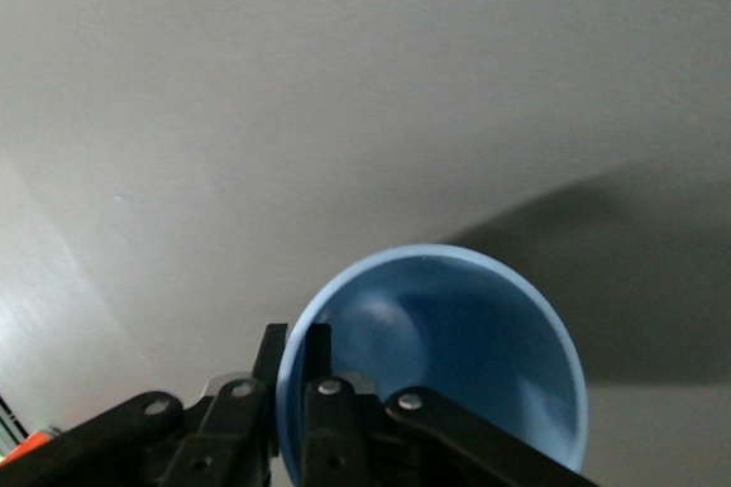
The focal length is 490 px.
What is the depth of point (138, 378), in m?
0.480
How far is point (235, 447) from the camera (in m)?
0.092
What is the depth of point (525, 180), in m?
0.171
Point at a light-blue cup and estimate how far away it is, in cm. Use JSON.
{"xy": [436, 316], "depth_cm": 19.4}
